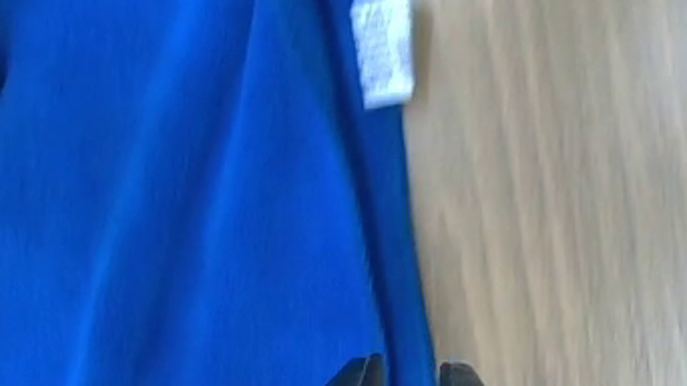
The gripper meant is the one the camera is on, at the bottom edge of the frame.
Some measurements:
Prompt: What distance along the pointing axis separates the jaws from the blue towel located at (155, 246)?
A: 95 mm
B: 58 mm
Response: B

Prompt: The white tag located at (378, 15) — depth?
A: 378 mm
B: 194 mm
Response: B

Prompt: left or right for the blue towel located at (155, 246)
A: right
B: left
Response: B

